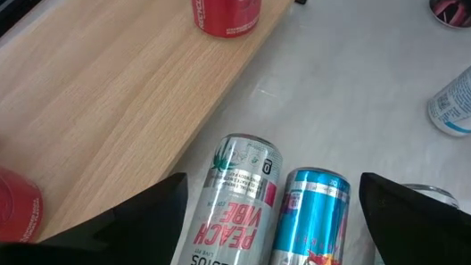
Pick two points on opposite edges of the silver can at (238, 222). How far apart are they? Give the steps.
Real span ≈ 5.6 cm
Opposite edges: (196, 208), (268, 232)
Span in the image = √((268 − 196)² + (232 − 208)²) = 76 px
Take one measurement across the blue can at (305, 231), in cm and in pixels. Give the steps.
Real span ≈ 4.9 cm
Opposite edges: (276, 227), (344, 238)
Span in the image = √((344 − 276)² + (238 − 227)²) = 69 px
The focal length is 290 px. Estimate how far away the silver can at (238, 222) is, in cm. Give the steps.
Depth = focal length × real span / span in the image = 290 × 5.6 / 76 = 21.4 cm
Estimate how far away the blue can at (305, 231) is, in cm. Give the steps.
Depth = focal length × real span / span in the image = 290 × 4.9 / 69 = 20.6 cm
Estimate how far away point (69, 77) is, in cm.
25.5
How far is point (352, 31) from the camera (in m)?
0.36
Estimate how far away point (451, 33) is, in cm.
36.5
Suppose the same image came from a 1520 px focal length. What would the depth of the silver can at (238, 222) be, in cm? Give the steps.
Depth = focal length × real span / span in the image = 1520 × 5.6 / 76 = 112.0 cm
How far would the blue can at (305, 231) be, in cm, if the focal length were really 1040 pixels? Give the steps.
Depth = focal length × real span / span in the image = 1040 × 4.9 / 69 = 73.9 cm
